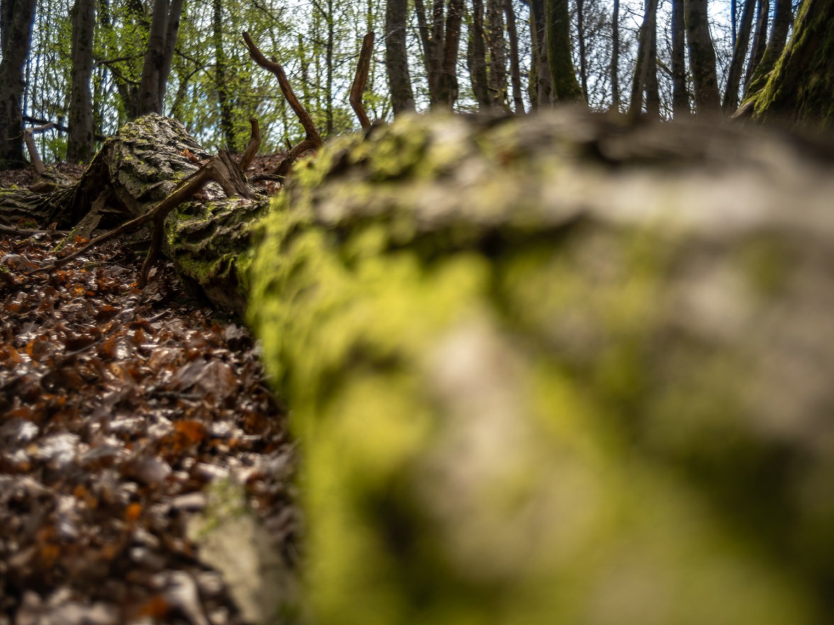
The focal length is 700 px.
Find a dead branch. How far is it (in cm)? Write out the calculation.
Position in the image: (153, 211)
Endpoints: (41, 268), (213, 170)
Apparent span = √((213 − 41)² + (268 − 170)²) = 198 px
Physical span ≈ 86.9 cm
Depth = focal length × physical span ÷ apparent span = 700 × 86.9 ÷ 198 = 307.2 cm
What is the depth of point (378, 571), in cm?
124.9
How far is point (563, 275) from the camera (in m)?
1.290
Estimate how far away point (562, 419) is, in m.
1.188
